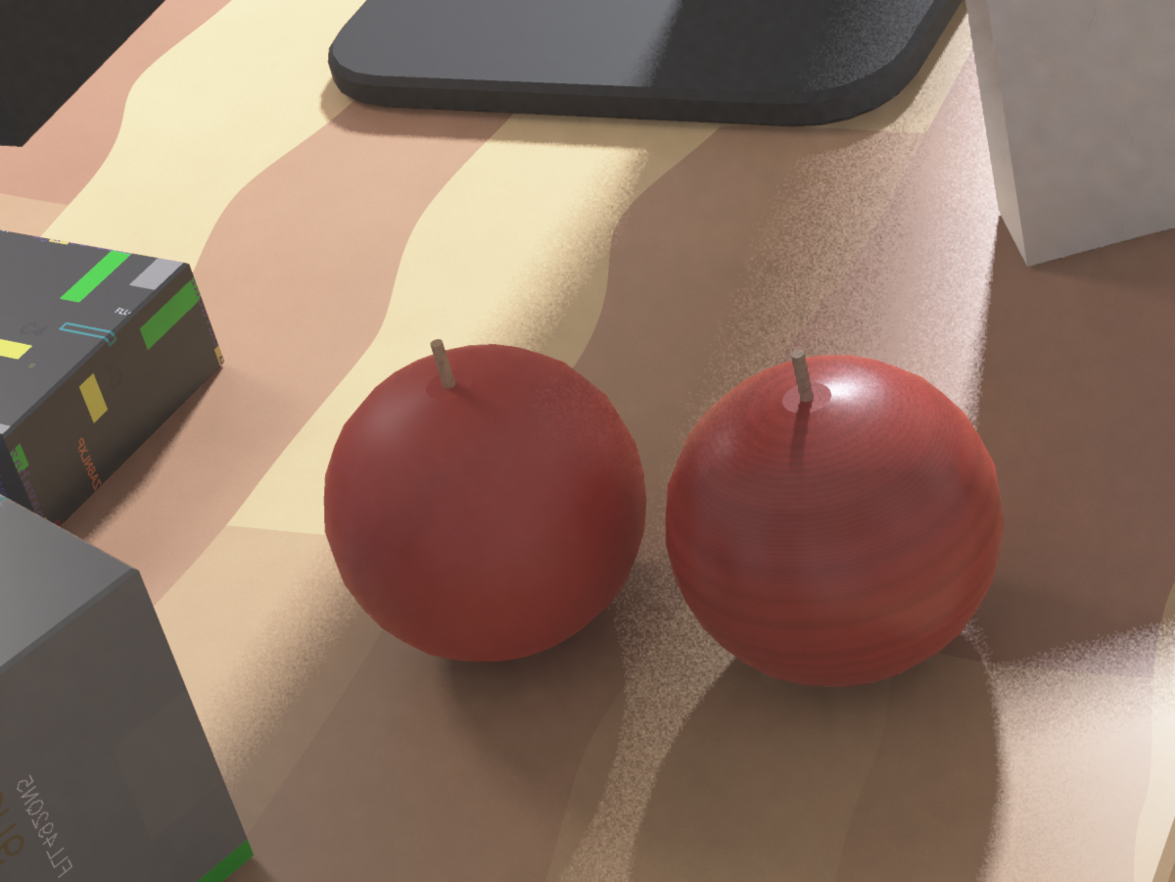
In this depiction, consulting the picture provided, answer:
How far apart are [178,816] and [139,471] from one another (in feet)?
0.480

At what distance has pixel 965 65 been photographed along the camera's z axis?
0.727 metres

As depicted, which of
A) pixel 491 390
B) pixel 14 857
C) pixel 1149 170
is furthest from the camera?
pixel 1149 170

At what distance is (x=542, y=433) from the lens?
54.9cm

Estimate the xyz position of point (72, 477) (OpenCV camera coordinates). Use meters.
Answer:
(-0.117, 0.008, 0.652)

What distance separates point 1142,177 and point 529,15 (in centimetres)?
20.3

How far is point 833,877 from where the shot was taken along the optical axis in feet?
1.689

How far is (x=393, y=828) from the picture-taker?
0.550 meters

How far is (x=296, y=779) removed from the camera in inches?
22.32

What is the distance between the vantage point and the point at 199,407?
26.73 inches

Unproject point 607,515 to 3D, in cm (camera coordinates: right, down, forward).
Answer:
(0.4, 1.4, 55.4)

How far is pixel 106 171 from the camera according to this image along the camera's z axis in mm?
780

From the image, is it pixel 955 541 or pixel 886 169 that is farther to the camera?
pixel 886 169

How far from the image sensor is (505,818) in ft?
1.788

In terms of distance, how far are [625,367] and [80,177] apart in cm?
20.1

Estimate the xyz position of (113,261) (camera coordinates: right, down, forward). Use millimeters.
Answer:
(-112, -43, 681)

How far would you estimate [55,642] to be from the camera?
19.68 inches

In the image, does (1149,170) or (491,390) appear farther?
(1149,170)

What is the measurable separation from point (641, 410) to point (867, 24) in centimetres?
14.9

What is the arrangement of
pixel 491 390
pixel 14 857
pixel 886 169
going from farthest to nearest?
pixel 886 169 → pixel 491 390 → pixel 14 857

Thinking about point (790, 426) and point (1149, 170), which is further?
point (1149, 170)

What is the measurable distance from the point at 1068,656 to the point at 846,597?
55 mm

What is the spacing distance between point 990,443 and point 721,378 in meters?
0.069
